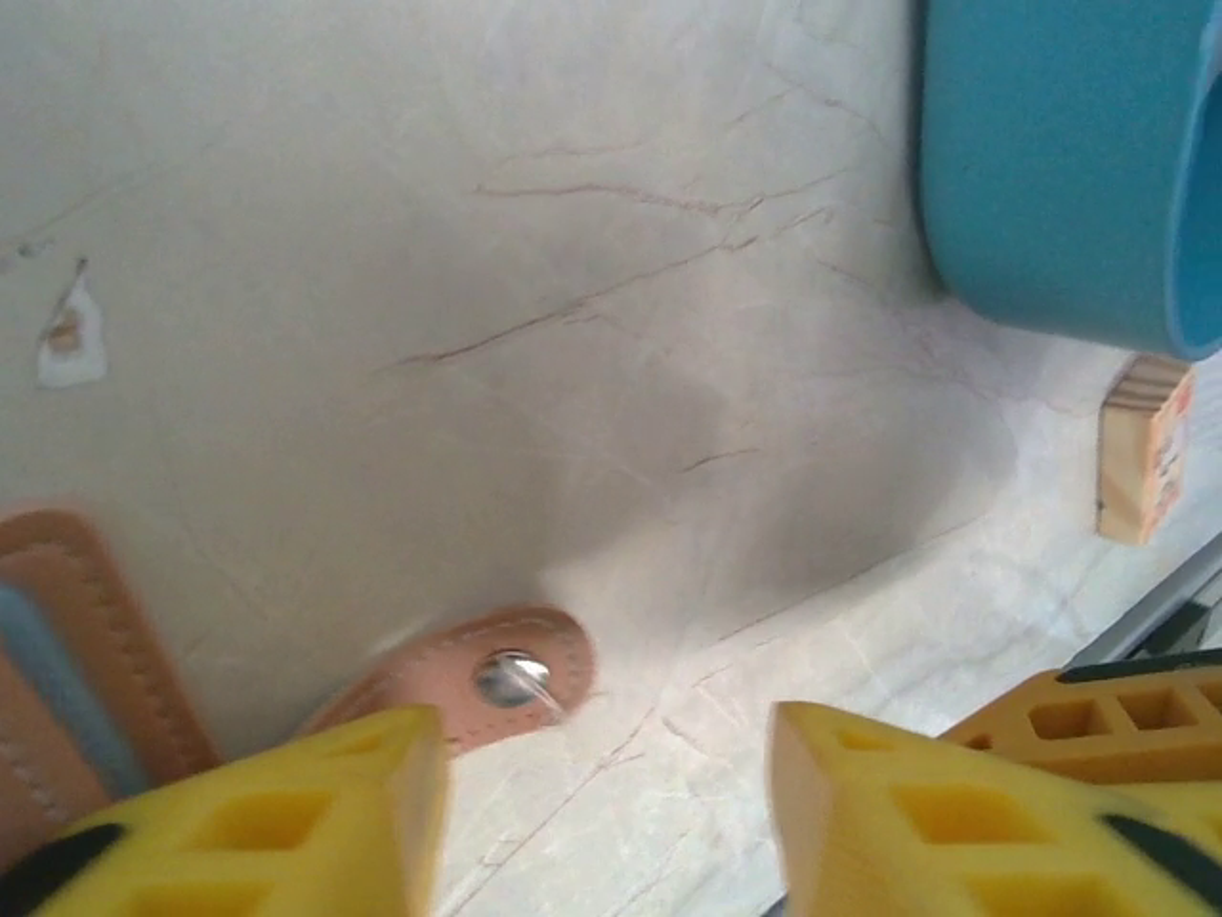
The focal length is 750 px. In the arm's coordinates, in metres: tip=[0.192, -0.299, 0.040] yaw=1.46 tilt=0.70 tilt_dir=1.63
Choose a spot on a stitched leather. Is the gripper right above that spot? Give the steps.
Stitched leather: pixel (430, 669)
Where the gripper would land: (502, 660)
Error right in the picture: about -0.011 m
Error up in the picture: about 0.003 m
Picture right, in the arm's axes = (cos(yaw), sin(yaw)) = (cos(1.46), sin(1.46)) = (0.111, 0.994)
Picture up, in the arm's axes = (-sin(yaw), cos(yaw)) = (-0.994, 0.111)
Move = error right * picture right + error up * picture up = -0.011 * (0.111, 0.994) + 0.003 * (-0.994, 0.111) = (-0.004, -0.011) m
Target = tip + move = (0.192, -0.299) + (-0.004, -0.011) = (0.188, -0.310) m
Distance to move = sqrt((-0.004)^2 + (-0.011)^2) = 0.012 m
Lined up (within 0.02 m)? 0.012 < 0.02, so yes
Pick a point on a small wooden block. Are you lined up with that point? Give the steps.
Small wooden block: pixel (1142, 419)
Where the gripper would land: (502, 660)
Error right in the picture: about 0.214 m
Error up in the picture: about -0.001 m
Picture right, in the arm's axes = (cos(yaw), sin(yaw)) = (cos(1.46), sin(1.46)) = (0.111, 0.994)
Picture up, in the arm's axes = (-sin(yaw), cos(yaw)) = (-0.994, 0.111)
Move = error right * picture right + error up * picture up = 0.214 * (0.111, 0.994) + (-0.001) * (-0.994, 0.111) = (0.025, 0.213) m
Target = tip + move = (0.192, -0.299) + (0.025, 0.213) = (0.217, -0.086) m
Distance to move = sqrt(0.025^2 + 0.213^2) = 0.214 m
Lined up (within 0.02 m)? 0.214 >= 0.02, so no
